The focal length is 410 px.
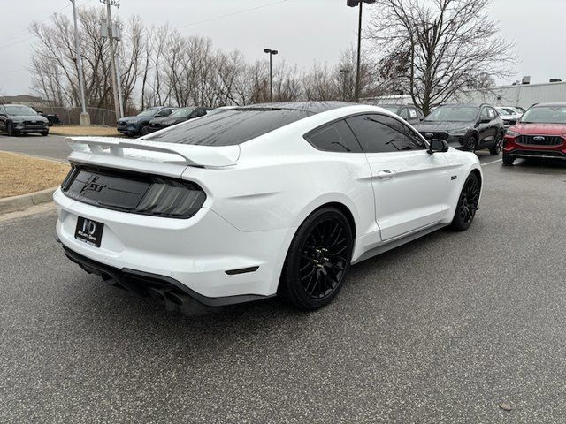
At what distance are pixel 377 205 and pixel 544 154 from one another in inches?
348

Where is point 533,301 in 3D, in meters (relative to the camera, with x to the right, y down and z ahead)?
(1.99, 0.71, 3.26)

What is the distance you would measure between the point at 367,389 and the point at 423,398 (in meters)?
0.29

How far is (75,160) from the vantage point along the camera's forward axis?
301 cm

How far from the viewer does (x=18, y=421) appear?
200 cm

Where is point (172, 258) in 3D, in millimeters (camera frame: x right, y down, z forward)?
(-636, 266, 2348)

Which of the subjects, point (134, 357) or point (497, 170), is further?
point (497, 170)

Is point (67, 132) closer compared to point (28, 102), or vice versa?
point (67, 132)

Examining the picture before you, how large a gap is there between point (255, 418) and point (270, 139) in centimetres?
171

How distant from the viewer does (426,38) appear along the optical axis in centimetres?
2073

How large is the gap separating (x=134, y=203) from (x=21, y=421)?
48.8 inches

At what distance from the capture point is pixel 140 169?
250 centimetres

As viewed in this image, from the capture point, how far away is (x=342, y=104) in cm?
367

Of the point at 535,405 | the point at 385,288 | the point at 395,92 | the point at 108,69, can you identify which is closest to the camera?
the point at 535,405

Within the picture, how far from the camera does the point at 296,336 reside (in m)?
2.76

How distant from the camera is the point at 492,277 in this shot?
3729mm

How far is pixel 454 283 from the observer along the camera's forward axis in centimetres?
359

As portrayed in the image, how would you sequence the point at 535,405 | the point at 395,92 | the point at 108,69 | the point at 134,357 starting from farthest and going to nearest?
the point at 108,69 → the point at 395,92 → the point at 134,357 → the point at 535,405

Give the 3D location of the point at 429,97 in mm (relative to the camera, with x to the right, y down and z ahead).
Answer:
(7732, -6050, 21656)

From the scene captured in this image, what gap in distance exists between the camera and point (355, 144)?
339cm

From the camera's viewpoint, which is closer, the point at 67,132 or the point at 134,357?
the point at 134,357

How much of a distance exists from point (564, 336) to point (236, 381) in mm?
2207

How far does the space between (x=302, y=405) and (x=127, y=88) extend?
164 ft
